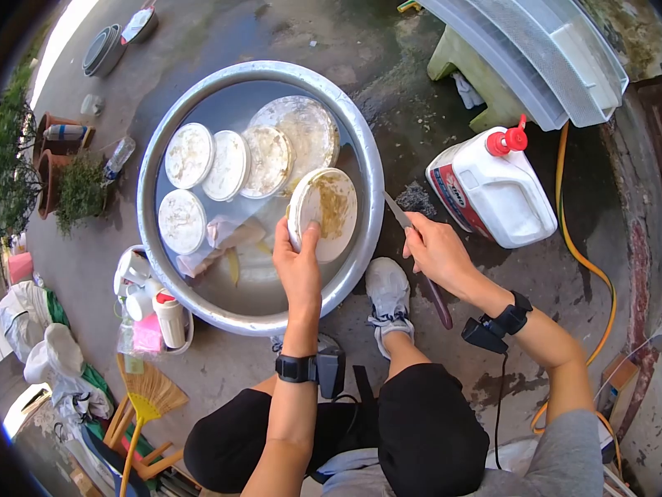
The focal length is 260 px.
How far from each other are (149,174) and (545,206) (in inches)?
29.65

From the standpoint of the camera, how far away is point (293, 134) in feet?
1.434

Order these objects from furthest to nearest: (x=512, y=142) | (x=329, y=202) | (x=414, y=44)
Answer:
(x=414, y=44)
(x=329, y=202)
(x=512, y=142)

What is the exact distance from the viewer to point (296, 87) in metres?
0.402

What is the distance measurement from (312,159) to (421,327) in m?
0.481

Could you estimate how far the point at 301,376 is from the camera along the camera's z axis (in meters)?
0.298

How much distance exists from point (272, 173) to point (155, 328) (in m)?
0.542

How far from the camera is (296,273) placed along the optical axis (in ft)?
1.033

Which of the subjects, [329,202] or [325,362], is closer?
[325,362]

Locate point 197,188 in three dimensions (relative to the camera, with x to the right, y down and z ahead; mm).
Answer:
(-291, -129, 486)

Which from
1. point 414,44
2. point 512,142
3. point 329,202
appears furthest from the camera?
point 414,44

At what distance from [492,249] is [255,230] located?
1.877 ft

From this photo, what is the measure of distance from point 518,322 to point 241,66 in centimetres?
62.2

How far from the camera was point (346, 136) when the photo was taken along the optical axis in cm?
42.0

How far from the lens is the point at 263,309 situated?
1.963 ft

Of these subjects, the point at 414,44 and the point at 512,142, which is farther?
the point at 414,44

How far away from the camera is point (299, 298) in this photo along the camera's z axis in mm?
312

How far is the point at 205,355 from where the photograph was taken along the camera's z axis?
728mm

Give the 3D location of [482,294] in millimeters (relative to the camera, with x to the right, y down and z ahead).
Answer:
(180, 54, 262)

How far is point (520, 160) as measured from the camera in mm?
262

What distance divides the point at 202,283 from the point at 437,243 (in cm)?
49.7

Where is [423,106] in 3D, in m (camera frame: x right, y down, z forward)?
(0.206, -0.332, 0.495)

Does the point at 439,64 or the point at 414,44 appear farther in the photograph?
the point at 414,44
